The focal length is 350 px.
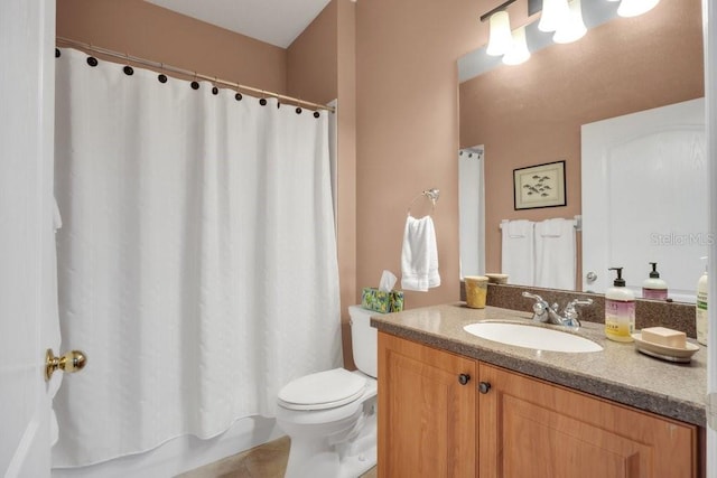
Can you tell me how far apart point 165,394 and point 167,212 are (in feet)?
2.99

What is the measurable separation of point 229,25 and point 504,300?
2.49 m

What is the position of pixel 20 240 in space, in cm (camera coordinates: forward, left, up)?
(50, 49, 0)

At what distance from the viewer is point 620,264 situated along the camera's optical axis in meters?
1.11

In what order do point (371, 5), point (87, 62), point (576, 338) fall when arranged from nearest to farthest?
point (576, 338) → point (87, 62) → point (371, 5)

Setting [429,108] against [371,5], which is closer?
[429,108]

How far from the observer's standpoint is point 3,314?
0.43 m

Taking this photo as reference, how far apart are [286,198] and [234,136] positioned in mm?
445

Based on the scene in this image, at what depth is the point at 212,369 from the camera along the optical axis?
70.8 inches

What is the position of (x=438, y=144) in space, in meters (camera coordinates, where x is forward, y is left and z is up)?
(1.69, -0.39, 0.46)

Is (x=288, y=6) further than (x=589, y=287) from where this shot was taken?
Yes

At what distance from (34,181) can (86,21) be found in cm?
206

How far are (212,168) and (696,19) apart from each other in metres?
1.93

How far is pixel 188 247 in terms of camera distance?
5.93 feet

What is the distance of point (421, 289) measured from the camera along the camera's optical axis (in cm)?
162

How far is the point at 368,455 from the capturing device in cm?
175

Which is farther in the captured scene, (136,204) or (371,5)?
(371,5)

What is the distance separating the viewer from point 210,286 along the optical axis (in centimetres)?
180

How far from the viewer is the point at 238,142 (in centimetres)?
192

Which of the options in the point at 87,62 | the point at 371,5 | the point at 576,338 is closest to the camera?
the point at 576,338

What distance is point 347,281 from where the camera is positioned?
2281mm

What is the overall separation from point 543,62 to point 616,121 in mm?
371

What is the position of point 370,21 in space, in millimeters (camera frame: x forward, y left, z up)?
(2107, -72, 1327)
